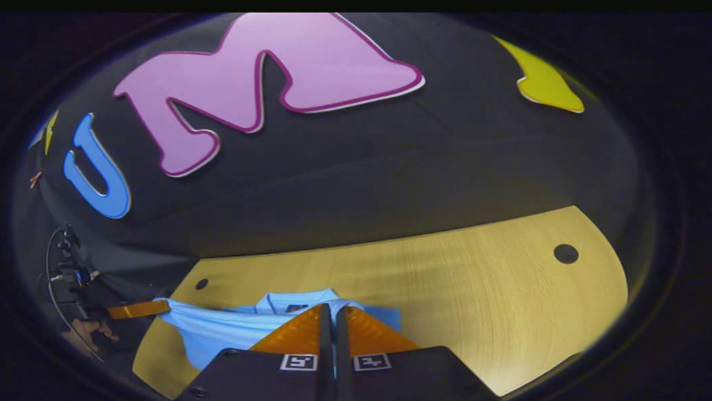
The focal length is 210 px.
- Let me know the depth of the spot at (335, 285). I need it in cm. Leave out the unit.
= 35.7
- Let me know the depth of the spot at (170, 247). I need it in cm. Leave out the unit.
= 39.1
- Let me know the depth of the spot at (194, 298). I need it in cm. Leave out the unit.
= 36.6
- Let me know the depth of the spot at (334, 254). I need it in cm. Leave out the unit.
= 44.2
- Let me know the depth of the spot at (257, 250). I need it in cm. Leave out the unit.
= 44.7
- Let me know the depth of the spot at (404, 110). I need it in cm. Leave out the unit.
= 20.8
